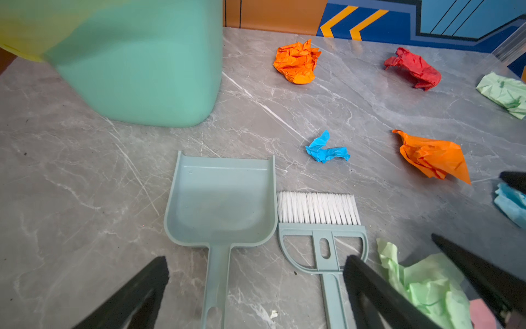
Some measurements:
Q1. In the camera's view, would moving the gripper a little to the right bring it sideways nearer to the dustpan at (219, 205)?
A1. No

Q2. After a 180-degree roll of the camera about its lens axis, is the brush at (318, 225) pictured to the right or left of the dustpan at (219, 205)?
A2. Left

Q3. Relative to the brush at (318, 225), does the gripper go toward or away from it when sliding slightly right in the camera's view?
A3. Toward

